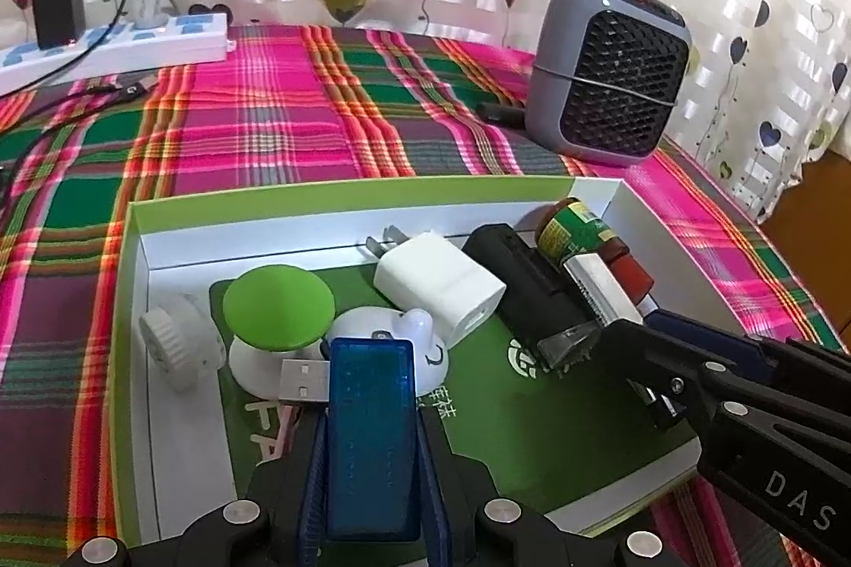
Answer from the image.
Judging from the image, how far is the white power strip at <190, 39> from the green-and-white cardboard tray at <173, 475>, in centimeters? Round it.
33 centimeters
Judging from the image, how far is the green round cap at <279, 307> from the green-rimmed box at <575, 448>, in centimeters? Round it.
11 centimeters
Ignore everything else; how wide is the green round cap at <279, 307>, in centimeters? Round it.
3 centimeters
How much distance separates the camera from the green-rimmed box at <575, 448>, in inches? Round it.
6 inches
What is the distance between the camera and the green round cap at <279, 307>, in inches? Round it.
5 inches
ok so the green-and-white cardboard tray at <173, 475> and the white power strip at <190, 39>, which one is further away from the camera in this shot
the white power strip
